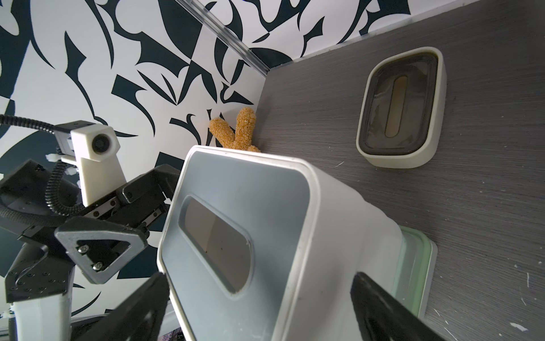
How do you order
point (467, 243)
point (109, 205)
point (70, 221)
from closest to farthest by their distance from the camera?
point (70, 221)
point (109, 205)
point (467, 243)

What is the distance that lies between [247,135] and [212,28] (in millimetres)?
390

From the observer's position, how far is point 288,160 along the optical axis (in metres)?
0.108

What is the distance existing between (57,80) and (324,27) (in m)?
0.733

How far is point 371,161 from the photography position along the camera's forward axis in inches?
15.00

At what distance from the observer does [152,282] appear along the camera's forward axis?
0.084 metres

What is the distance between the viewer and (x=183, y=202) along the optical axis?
0.676 ft

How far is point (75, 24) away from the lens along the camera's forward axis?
49.0 cm

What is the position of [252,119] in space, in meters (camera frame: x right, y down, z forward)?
(-0.036, -0.177, 0.692)

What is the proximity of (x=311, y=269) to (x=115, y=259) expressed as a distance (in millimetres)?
210

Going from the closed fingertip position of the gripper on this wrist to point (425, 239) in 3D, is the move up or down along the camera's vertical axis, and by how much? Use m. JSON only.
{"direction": "down", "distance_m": 0.034}

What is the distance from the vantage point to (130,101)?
1.928 feet

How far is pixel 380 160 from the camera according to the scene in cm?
35.9

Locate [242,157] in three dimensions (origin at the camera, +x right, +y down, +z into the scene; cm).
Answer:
(-1.5, -1.0, 14.4)

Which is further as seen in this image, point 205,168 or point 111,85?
point 111,85

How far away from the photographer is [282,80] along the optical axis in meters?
0.751

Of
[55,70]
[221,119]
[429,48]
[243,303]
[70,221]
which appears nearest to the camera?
[243,303]

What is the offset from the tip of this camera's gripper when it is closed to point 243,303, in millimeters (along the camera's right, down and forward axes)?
(-11, 16, 8)

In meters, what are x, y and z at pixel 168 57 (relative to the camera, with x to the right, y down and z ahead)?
(-0.313, -0.355, 0.636)

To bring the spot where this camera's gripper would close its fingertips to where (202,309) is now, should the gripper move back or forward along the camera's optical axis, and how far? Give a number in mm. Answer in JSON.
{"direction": "forward", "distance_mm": 37}

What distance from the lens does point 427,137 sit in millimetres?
303

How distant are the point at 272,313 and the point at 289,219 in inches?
1.58

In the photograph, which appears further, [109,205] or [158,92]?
[158,92]

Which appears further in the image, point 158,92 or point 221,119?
point 221,119

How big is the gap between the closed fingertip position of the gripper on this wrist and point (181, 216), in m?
0.139

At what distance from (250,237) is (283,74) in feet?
2.491

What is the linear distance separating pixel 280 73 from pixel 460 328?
2.604ft
